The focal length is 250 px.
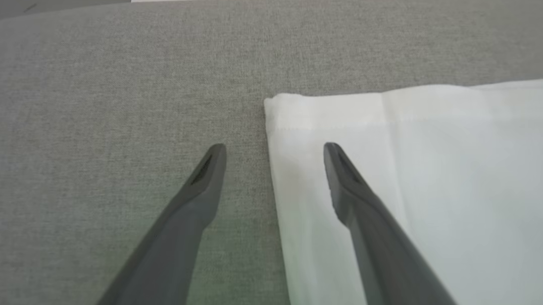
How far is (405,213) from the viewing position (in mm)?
119

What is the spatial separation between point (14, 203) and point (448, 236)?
0.722 feet

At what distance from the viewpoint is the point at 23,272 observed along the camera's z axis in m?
0.12

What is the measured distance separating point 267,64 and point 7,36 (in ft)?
0.59

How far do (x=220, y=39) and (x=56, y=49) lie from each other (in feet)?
0.34

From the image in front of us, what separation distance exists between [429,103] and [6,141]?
234mm

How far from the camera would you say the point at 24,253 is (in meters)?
0.12

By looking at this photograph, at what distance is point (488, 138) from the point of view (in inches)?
4.83

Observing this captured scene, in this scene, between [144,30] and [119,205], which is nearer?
[119,205]

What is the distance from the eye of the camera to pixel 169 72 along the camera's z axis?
0.446ft

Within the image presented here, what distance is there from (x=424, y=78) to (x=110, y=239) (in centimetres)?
18.3

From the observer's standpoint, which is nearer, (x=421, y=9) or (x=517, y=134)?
(x=517, y=134)

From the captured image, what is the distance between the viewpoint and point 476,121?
0.12 meters

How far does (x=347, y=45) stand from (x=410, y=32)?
0.04 metres

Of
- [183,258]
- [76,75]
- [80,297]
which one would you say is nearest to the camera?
[183,258]

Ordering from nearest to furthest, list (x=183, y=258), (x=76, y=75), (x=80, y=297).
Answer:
1. (x=183, y=258)
2. (x=80, y=297)
3. (x=76, y=75)

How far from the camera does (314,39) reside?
0.14 meters

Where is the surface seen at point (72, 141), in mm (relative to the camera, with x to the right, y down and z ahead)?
(-108, -6, 129)

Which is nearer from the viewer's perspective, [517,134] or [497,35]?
[517,134]

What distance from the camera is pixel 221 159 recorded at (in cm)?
10.6

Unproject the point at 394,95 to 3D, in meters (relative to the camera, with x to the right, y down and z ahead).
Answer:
(0.066, -0.031, 0.131)

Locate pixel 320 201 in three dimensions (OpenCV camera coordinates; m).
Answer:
(0.022, 0.022, 0.116)

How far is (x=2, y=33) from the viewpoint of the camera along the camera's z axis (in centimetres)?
14.8
